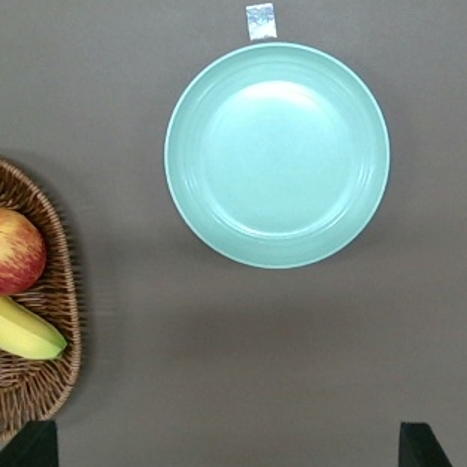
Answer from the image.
Measured against the brown wicker basket near (18, 391), does the mint-green plate near (278, 138) sit left or right in the frame? -> right
Based on the image, is the mint-green plate near (278, 138) more than 10 cm across? -> yep
If the robot picked up the brown wicker basket near (18, 391), which way would it have to carry it in the image to reach the mint-green plate near (278, 138), down or up? -> up
